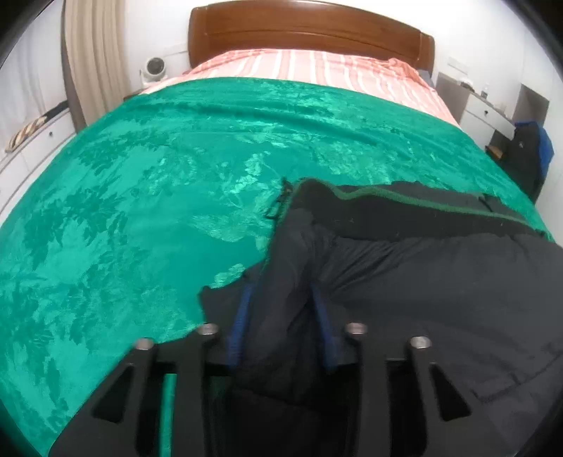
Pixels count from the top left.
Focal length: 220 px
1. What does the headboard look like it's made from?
It looks like it's made of brown wood.
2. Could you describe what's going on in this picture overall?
A bed with a mottled green cover fills most of the view, with pink striped bedding near a brown headboard at the far end. A dark, crumpled garment or cloth lies across the bed in the foreground, and dark gripper fingers reach in from the bottom edge. Pale furniture and a curtain can be seen around the bed.
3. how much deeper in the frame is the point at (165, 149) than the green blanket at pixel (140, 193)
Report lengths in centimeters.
6.7
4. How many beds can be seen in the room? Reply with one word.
One
